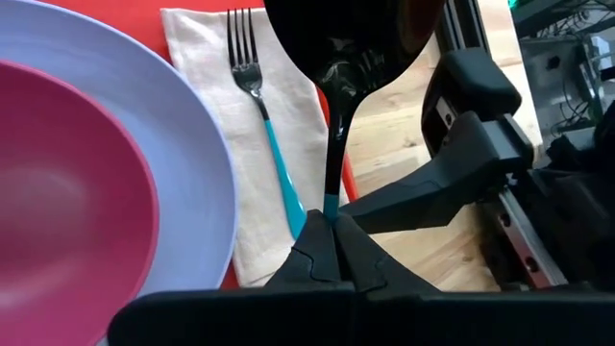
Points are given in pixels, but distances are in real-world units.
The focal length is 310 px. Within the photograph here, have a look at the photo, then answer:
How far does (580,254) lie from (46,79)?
23.7 cm

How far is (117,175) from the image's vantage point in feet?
0.57

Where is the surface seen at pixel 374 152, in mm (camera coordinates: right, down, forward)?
(71, -25, 342)

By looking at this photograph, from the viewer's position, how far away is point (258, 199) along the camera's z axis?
26.5 centimetres

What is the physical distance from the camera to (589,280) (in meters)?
0.11

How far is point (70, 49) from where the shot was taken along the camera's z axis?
0.669ft

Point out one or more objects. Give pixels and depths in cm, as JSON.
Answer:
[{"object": "spoon", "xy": [347, 28], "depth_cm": 9.7}, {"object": "tan napkin", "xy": [208, 78], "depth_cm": 25.2}, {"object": "teal-handled fork", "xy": [261, 114], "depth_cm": 27.4}]

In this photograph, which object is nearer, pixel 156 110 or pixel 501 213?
pixel 501 213

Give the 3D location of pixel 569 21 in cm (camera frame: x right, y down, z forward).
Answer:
(171.7, -101.7, 203.8)

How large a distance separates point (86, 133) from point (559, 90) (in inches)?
94.82

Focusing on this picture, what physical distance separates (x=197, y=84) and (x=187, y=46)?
30 mm

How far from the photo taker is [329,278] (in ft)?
0.21

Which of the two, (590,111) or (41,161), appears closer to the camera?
(41,161)

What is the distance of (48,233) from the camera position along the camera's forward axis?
7.51 inches

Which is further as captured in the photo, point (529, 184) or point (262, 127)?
point (262, 127)

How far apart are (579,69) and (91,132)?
8.748ft

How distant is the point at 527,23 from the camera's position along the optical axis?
1.48 m

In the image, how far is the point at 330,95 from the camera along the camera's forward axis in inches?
4.03
